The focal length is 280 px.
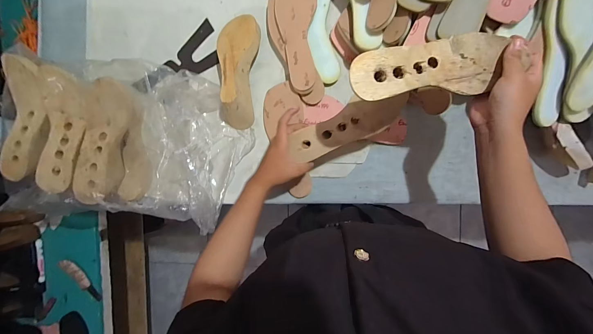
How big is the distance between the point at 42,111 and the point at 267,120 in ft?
1.404

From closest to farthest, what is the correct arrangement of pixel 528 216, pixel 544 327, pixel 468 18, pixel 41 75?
pixel 544 327 < pixel 528 216 < pixel 468 18 < pixel 41 75

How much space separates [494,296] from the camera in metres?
0.230

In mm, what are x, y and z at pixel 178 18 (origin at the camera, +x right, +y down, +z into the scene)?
(-261, -327, 611)

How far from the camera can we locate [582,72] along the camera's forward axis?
438mm

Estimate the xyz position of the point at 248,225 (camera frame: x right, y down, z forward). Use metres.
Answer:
(-0.076, 0.094, 0.445)

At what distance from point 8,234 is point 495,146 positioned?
3.551 ft

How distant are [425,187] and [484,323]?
0.388 meters

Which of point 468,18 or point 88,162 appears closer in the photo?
point 468,18

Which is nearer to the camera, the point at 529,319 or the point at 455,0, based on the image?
the point at 529,319

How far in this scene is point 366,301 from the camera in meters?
0.221

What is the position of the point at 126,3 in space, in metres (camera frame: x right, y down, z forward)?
(-0.374, -0.360, 0.610)

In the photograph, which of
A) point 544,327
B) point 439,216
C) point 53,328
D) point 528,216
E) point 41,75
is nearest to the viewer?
point 544,327

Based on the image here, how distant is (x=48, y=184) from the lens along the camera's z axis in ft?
1.624

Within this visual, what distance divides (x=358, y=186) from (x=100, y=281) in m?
0.753

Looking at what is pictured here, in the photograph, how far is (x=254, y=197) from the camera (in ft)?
1.512

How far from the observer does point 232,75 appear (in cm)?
53.1

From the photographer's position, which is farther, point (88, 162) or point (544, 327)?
point (88, 162)

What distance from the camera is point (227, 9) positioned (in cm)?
60.0

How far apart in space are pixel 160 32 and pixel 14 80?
0.282m

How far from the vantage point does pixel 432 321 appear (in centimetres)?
21.6

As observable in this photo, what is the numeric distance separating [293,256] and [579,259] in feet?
5.434

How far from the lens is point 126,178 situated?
577 mm
